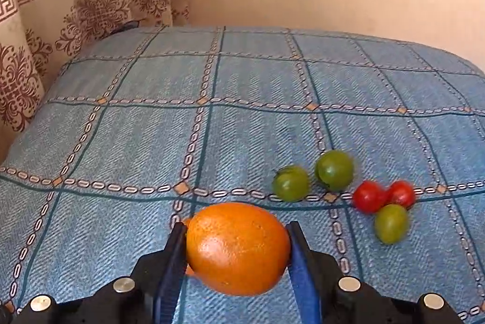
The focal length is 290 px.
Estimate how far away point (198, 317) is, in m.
0.163
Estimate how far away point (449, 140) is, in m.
0.286
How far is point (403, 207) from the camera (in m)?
0.198
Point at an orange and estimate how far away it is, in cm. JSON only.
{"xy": [238, 245], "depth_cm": 9.5}
